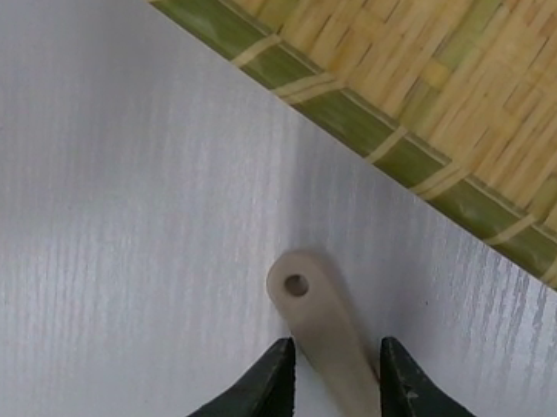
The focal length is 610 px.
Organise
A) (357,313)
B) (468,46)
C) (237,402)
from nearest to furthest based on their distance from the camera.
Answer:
(237,402) < (468,46) < (357,313)

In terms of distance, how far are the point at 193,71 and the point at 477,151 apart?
2.62 inches

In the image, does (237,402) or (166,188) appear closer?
(237,402)

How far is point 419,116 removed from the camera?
127 mm

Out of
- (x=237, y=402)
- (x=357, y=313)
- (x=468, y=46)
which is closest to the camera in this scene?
(x=237, y=402)

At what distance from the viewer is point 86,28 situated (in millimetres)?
147

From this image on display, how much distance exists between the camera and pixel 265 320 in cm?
15.1

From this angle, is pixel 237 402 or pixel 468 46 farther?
pixel 468 46

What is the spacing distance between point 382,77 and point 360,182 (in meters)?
0.025

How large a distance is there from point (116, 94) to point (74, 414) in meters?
0.086

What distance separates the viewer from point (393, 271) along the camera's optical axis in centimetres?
14.2

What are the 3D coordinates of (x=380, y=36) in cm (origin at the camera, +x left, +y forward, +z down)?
(-2.1, 12.5, -3.5)

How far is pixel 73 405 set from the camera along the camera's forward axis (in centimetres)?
16.6

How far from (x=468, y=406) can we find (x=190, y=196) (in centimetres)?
8.7

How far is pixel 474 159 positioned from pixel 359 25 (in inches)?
1.44

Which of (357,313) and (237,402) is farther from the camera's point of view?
(357,313)

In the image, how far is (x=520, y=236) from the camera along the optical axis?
12.5 centimetres

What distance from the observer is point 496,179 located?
0.126m

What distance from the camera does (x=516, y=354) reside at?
0.140m

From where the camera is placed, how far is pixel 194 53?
143mm

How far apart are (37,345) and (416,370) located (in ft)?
0.338

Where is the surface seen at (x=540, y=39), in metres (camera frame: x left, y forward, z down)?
(-0.054, 0.122, -0.035)

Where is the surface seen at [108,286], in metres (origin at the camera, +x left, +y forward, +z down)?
(0.043, 0.157, 0.020)
